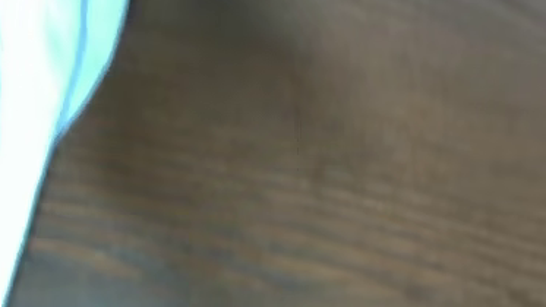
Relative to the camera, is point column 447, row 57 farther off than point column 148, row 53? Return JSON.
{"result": true}
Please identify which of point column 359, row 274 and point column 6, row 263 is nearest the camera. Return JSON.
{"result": "point column 6, row 263"}
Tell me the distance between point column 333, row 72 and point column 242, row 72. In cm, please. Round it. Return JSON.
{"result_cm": 6}
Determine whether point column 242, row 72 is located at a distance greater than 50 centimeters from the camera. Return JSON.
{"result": false}
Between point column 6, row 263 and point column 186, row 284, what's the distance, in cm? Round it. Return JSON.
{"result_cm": 9}
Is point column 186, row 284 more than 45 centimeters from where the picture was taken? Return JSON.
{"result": false}
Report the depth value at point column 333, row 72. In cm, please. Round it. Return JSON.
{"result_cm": 31}
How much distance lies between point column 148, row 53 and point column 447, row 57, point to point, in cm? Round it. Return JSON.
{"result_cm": 20}
